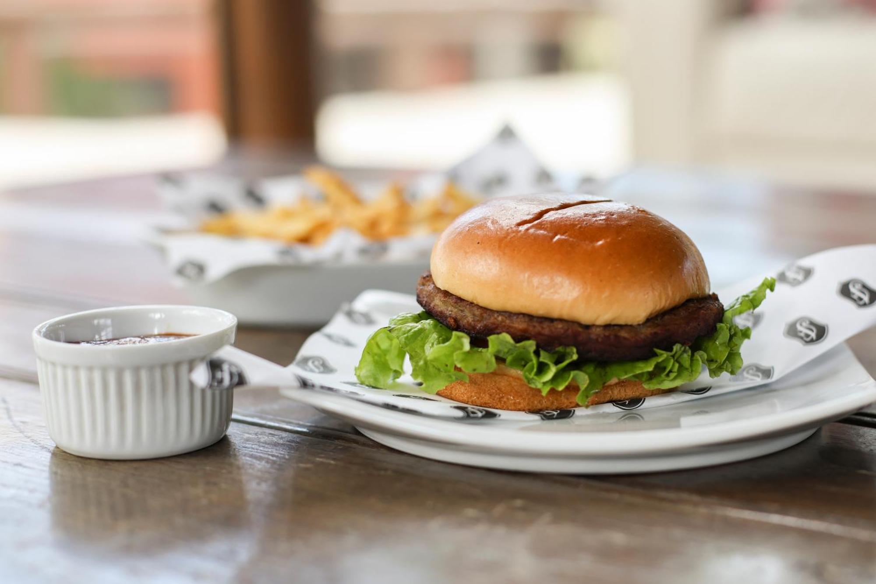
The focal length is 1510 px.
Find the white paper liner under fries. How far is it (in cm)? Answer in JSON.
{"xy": [325, 222], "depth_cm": 76.0}
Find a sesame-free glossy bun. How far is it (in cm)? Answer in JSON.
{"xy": [567, 260], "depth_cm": 54.4}
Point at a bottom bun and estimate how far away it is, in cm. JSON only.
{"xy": [531, 397], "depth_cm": 54.9}
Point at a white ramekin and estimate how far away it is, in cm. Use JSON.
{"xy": [132, 382], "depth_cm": 52.8}
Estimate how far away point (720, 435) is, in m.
0.500
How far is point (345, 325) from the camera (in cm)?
64.5
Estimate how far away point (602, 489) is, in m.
0.495
